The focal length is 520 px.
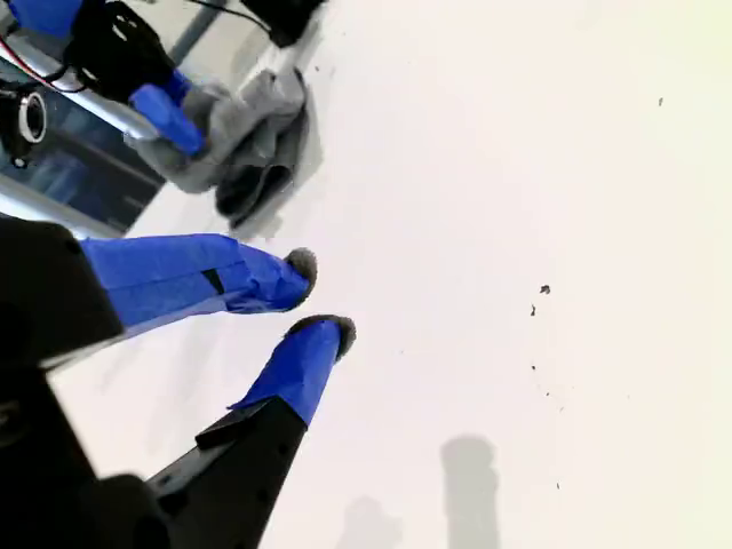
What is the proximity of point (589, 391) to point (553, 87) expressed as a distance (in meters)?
0.141

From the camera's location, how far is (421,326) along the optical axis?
0.216m

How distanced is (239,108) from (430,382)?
0.277 meters

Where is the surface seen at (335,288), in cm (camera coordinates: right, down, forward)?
(-1.8, 0.8, 27.2)

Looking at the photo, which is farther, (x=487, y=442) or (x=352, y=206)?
(x=352, y=206)

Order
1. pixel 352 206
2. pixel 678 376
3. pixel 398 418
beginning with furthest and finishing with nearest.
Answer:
pixel 352 206, pixel 398 418, pixel 678 376

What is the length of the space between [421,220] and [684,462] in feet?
0.492

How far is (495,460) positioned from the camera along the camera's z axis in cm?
16.6

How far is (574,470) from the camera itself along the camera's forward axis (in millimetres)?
148

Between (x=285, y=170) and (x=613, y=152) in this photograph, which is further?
(x=285, y=170)

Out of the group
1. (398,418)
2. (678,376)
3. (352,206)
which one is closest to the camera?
(678,376)

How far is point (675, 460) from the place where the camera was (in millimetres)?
133

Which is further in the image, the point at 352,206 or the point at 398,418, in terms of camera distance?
the point at 352,206

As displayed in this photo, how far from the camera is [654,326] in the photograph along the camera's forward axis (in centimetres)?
15.2

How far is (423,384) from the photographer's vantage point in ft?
0.659

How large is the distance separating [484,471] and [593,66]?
0.171 m

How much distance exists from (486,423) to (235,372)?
0.589ft

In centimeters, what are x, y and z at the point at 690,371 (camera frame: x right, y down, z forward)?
(8.6, 2.6, 14.0)

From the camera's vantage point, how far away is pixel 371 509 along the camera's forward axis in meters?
0.190

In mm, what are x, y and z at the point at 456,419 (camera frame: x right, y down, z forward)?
(31, 52, 184)

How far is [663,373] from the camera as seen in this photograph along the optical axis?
5.68 inches

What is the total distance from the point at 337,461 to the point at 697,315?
0.463ft

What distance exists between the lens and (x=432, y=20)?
347mm
